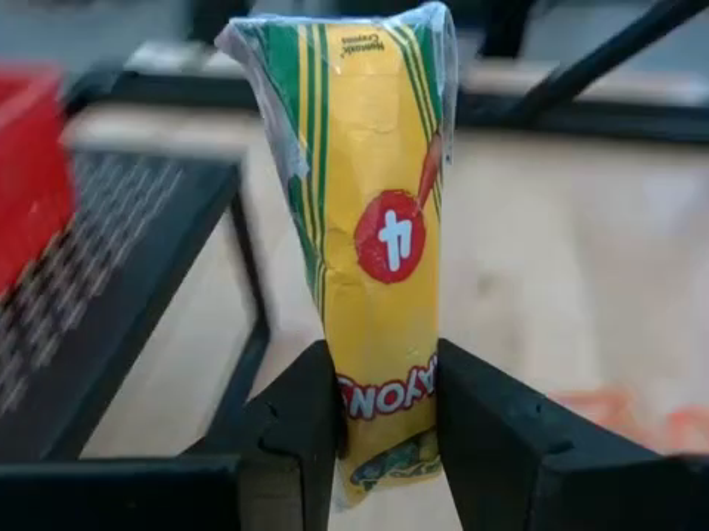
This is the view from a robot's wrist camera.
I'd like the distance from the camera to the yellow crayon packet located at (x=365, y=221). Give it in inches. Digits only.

3.1

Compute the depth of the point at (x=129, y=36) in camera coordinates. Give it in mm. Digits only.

2957

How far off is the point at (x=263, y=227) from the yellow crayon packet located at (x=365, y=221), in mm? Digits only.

333

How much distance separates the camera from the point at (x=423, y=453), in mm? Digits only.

95

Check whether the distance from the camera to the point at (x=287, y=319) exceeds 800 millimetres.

No.

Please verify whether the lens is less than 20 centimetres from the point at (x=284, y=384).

Yes.

